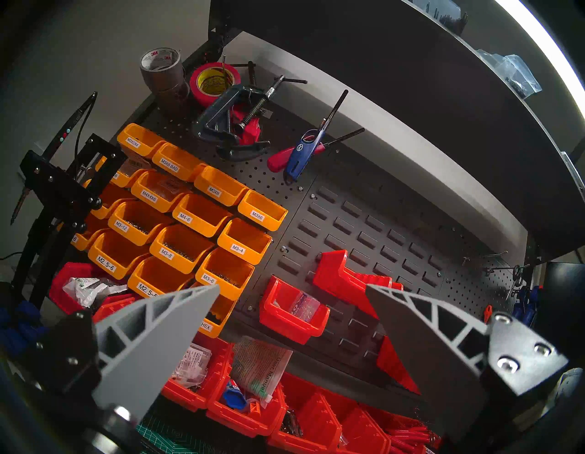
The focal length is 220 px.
Q: What distance is the spot at pixel [342, 345] from the camera at?
a. 0.50 m b. 0.26 m c. 0.13 m
A: a
Q: Any idea how far the spot at pixel [263, 181] is from the spot at pixel [342, 345]?
a. 0.18 m b. 0.11 m c. 0.28 m d. 0.44 m
A: d
Q: what is distance of the spot at pixel [88, 256] to the camera
a. 0.76 m b. 1.61 m c. 0.36 m d. 3.37 m
A: c
Q: What depth would a depth sensor at the camera report for the spot at pixel [263, 181]?
a. 1.07 m b. 0.54 m
A: b
Q: At what distance from the camera does the spot at pixel [317, 9] appear?
a. 0.45 m b. 0.12 m c. 0.23 m
A: a
Q: Depth reading at the spot at pixel [107, 237]?
a. 0.25 m b. 0.40 m
A: b
Q: Work out how far the spot at pixel [201, 196] is from the camera's viewpoint.
a. 0.48 m b. 0.26 m
A: a
